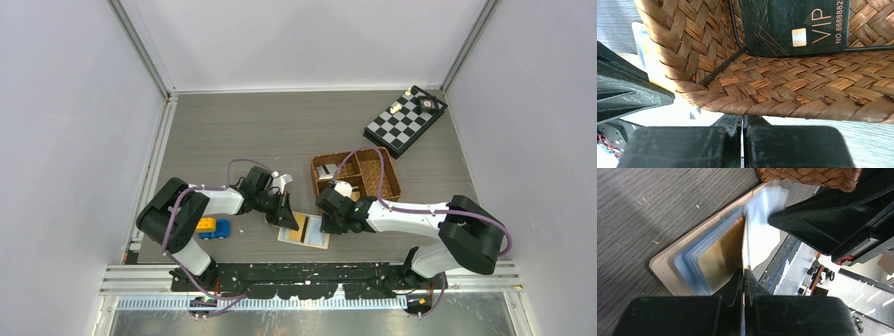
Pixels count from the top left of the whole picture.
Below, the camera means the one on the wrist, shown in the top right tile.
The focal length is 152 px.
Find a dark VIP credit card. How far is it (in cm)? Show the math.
Location: (793, 24)
Edges: (744, 28), (848, 28)
Size in pixels = 848 − 744 = 104 px
Real size ≈ 6.6 cm
Distance = focal length × real size / size in pixels = 152 × 6.6 / 104 = 9.6 cm
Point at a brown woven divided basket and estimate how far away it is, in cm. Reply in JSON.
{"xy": [772, 91], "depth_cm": 6.5}
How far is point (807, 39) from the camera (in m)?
0.096
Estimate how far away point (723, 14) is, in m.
0.105
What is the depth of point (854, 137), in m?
0.135
